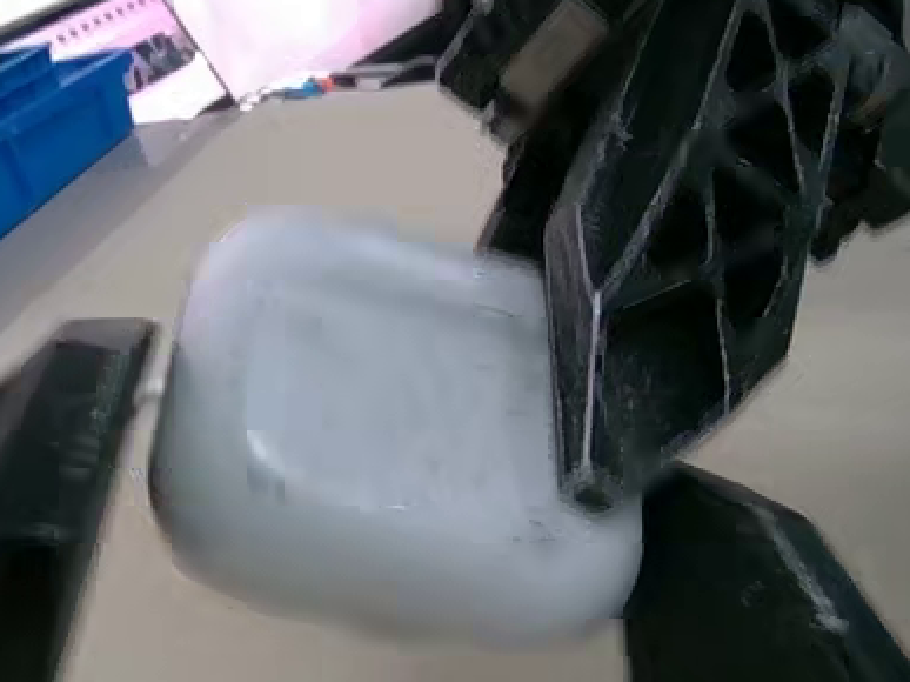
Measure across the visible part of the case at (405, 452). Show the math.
True size: about 4.0 cm
Edge pixels: (369, 629), (449, 244)
Size in pixels = sqrt((449 - 369)^2 + (629 - 244)^2) = 393 px
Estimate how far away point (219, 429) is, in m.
0.08
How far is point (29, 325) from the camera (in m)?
0.44
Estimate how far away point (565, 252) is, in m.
0.09
